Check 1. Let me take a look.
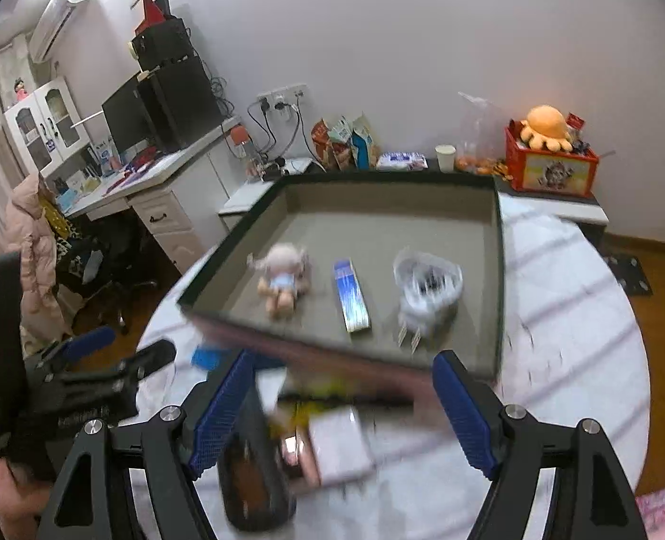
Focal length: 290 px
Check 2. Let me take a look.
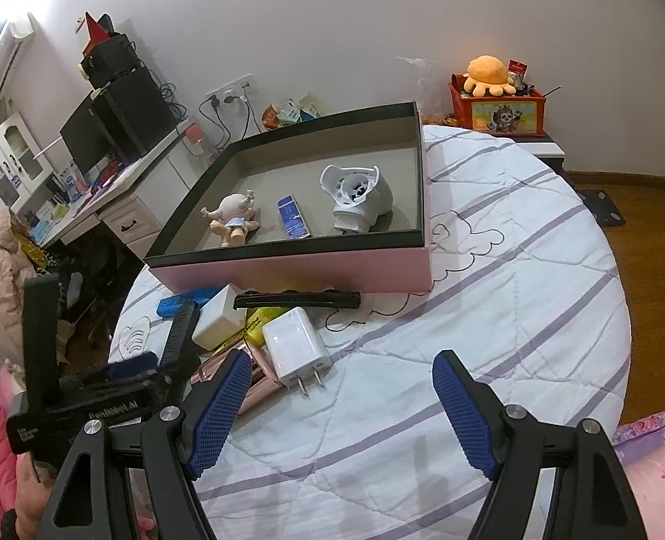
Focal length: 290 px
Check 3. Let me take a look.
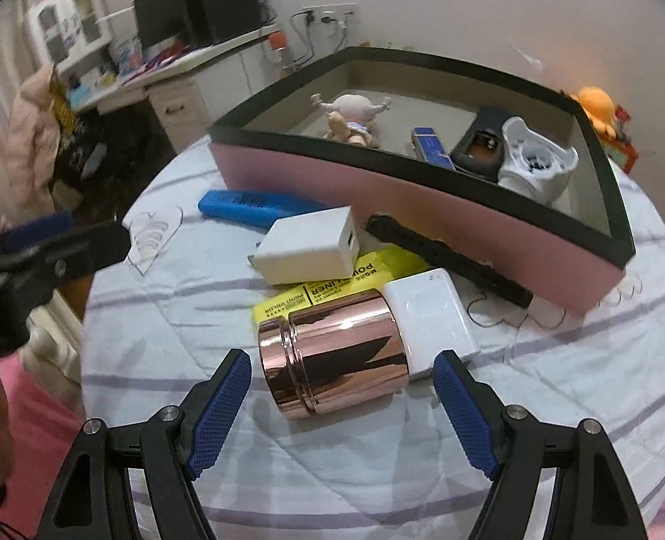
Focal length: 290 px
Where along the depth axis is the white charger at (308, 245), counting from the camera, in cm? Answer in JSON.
{"answer_cm": 14.1}
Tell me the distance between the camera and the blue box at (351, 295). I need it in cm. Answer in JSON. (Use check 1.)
{"answer_cm": 25.9}
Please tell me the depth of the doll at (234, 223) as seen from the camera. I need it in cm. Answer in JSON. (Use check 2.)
{"answer_cm": 28.9}
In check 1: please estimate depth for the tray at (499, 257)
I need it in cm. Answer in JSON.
{"answer_cm": 21.2}
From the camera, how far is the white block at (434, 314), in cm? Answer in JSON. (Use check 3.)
{"answer_cm": 12.7}
